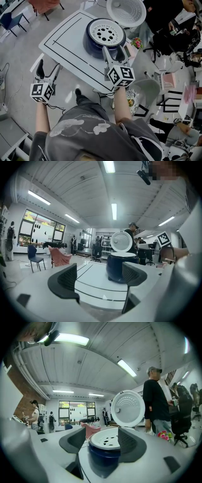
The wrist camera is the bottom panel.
How far away does pixel (95,373) sit from the point where this was shot? Roughly is fine. -> Measured from the camera, pixel (95,373) is 6 feet away.
So is pixel (113,393) further from the camera than 20 feet, would you say? Reply YES or NO. -> NO.
Determine the distance from pixel (103,422) to pixel (125,374). Roughly is fine. -> As the crow flies, pixel (103,422) to pixel (125,374) is 14 feet.
